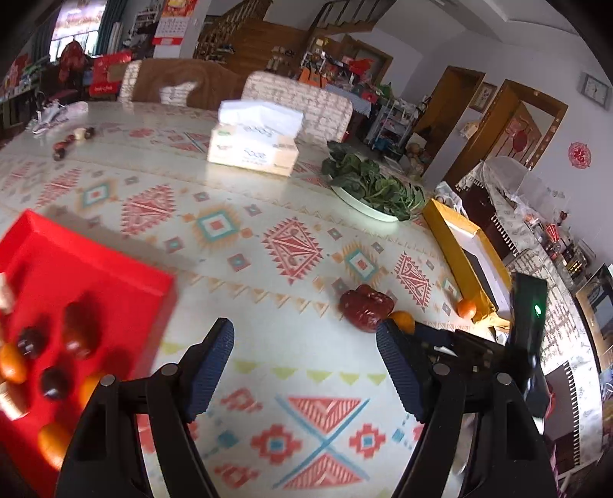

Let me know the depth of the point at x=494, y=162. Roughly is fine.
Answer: about 131 centimeters
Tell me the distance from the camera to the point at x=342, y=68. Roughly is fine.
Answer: about 222 centimeters
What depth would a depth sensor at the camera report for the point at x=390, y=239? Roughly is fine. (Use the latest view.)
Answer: about 37 centimeters
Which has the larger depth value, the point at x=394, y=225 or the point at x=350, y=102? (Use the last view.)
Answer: the point at x=350, y=102
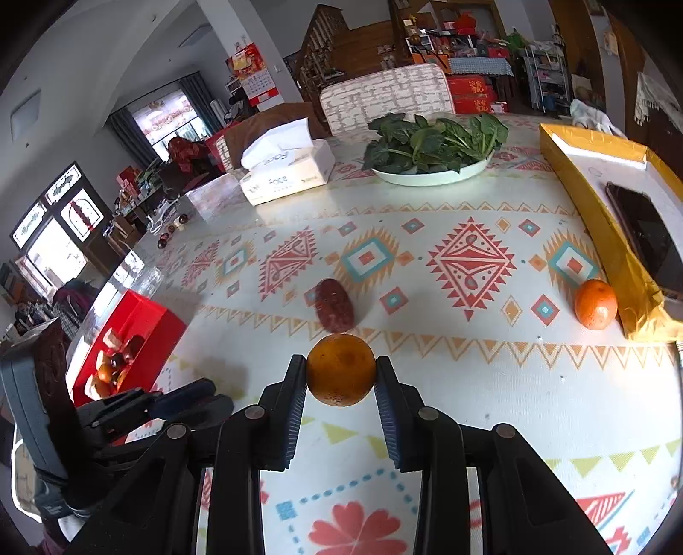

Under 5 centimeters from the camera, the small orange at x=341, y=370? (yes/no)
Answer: no
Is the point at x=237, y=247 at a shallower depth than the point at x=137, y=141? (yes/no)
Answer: yes
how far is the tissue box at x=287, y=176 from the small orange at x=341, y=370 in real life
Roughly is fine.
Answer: about 34 centimeters
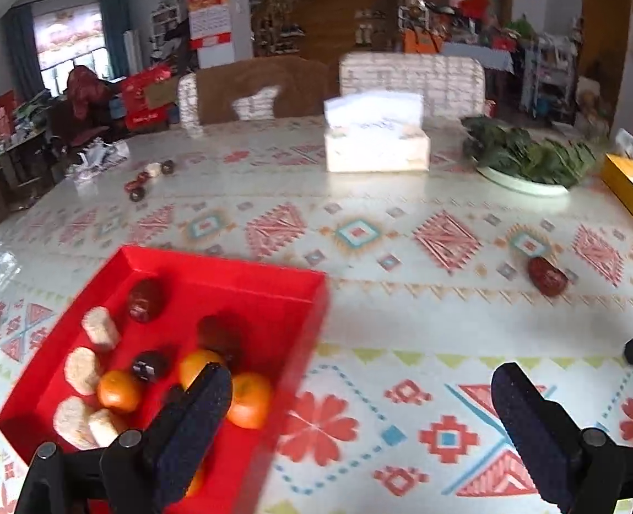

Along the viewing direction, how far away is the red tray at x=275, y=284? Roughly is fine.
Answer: about 28 centimeters
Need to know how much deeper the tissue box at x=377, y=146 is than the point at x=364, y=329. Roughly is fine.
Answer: about 17 centimeters
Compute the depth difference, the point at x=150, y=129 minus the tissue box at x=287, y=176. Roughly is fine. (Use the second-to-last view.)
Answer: about 349 centimeters
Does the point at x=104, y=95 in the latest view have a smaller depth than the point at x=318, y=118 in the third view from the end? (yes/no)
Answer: no
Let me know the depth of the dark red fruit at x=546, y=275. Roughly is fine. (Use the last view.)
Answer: about 24 centimeters
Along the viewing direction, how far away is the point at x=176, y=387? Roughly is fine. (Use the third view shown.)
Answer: about 20 centimeters
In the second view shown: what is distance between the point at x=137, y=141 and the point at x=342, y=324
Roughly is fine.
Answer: about 637 centimeters
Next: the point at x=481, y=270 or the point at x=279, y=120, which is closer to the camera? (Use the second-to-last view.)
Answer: the point at x=481, y=270
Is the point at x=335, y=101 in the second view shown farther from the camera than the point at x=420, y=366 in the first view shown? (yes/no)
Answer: yes
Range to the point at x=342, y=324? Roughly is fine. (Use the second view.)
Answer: about 18 centimeters
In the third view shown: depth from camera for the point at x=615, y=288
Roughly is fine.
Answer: about 24 centimeters
